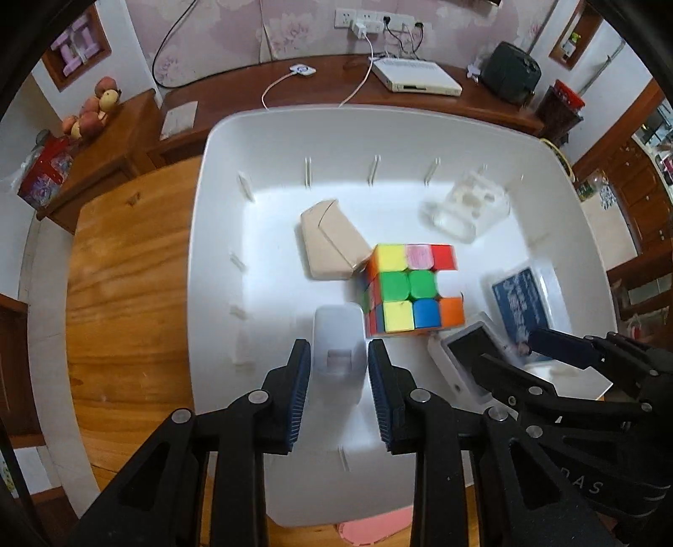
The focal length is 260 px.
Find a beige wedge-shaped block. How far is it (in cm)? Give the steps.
Location: (328, 244)
Edges: (303, 211), (352, 277)
Size in pixels = sqrt((352 - 303)^2 + (277 - 211)^2) = 82 px
Real size ≈ 6.1 cm
Depth = focal length * real size / size in pixels = 260 * 6.1 / 82 = 19.3 cm
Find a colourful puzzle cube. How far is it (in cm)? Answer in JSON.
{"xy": [414, 290], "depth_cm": 14.6}
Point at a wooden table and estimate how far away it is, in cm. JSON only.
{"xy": [126, 295], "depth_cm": 18.2}
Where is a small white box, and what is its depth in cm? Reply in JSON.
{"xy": [339, 324], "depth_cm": 12.9}
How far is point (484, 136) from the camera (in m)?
0.173
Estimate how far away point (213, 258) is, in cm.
13.6
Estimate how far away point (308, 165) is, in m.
0.198
